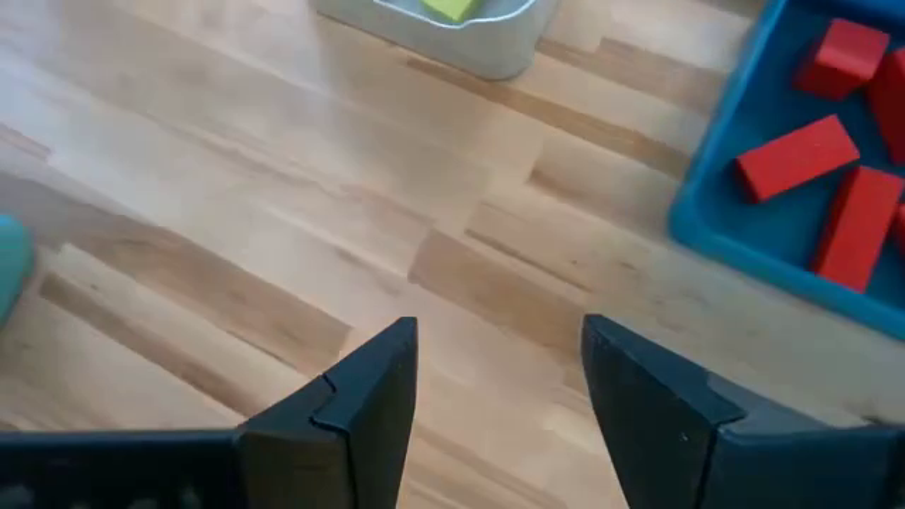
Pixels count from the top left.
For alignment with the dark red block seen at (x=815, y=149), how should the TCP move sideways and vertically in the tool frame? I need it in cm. 19.7 cm to the right, then 2.1 cm up
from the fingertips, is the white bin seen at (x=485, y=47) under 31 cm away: Yes
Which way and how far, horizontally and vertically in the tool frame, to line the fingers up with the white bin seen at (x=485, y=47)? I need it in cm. 0.3 cm to the right, then 7.6 cm up
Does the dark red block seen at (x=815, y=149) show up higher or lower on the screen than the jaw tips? Higher
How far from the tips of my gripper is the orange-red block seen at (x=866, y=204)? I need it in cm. Roughly 26.4 cm
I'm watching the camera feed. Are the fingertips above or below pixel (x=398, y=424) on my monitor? Above
